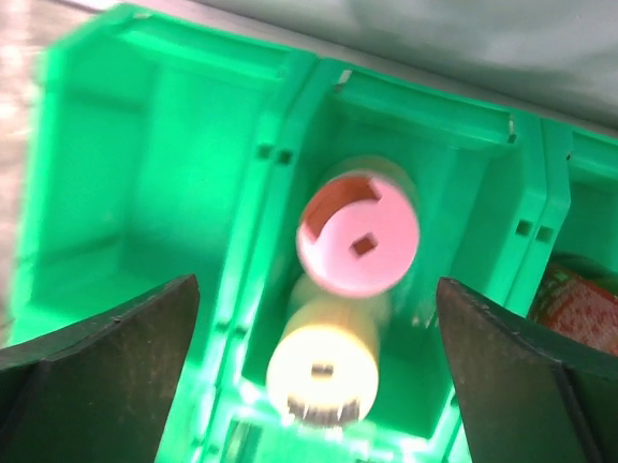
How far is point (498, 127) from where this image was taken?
0.208 metres

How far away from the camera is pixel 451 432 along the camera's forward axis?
0.662ft

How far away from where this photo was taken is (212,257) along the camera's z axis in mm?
288

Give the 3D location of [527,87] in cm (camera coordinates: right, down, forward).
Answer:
(12.7, -8.4, 23.8)

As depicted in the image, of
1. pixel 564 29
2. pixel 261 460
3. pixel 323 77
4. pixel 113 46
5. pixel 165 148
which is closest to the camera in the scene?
pixel 564 29

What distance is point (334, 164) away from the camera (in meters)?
0.252

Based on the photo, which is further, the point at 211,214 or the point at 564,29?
the point at 211,214

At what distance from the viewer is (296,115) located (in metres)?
0.191

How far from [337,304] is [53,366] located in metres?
0.124

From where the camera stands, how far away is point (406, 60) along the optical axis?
0.860ft

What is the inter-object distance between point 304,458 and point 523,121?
0.266m

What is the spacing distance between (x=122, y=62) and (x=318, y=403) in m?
0.211

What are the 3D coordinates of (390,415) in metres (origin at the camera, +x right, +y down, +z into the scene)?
(0.042, 0.095, 0.214)

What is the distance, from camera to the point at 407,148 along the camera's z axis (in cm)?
25.6

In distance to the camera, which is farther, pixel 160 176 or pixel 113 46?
pixel 160 176

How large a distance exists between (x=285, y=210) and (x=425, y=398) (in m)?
0.133

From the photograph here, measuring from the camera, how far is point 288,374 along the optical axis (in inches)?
6.94

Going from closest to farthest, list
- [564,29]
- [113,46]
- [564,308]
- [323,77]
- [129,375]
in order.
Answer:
[129,375] < [564,29] < [564,308] < [323,77] < [113,46]

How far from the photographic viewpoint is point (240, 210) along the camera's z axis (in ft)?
0.657

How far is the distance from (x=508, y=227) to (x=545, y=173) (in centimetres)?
3.1

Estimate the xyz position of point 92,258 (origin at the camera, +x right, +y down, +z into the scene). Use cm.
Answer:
(-13.6, 1.7, 27.0)

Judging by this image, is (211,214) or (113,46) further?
(211,214)

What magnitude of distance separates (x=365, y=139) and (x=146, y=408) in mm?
195
